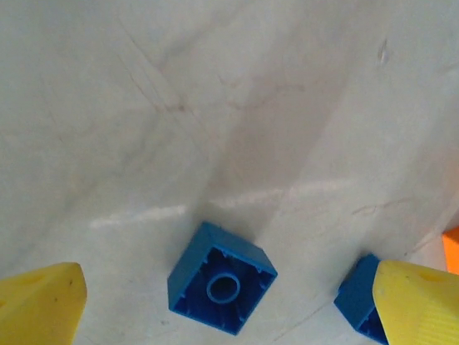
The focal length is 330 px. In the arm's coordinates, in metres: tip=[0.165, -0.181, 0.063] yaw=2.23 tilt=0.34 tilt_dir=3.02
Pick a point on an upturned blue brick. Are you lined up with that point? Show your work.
Upturned blue brick: at (223, 287)
Spot straight below the gripper: (206, 229)
Gap right in the picture ~ 0.006 m
Gap up in the picture ~ -0.027 m
Picture right, in the arm's axes = (cos(yaw), sin(yaw)) = (cos(2.23), sin(2.23)) = (-0.612, 0.790)
Picture up, in the arm's axes = (-sin(yaw), cos(yaw)) = (-0.790, -0.612)
Move = gap right * picture right + gap up * picture up = 0.006 * (-0.612, 0.790) + (-0.027) * (-0.790, -0.612) = (0.018, 0.021) m
Target = tip + move = (0.165, -0.181) + (0.018, 0.021) = (0.183, -0.160) m
Distance to move = sqrt(0.018**2 + 0.021**2) = 0.028 m
Lined up (within 0.02 m)? 0.028 >= 0.02, so no
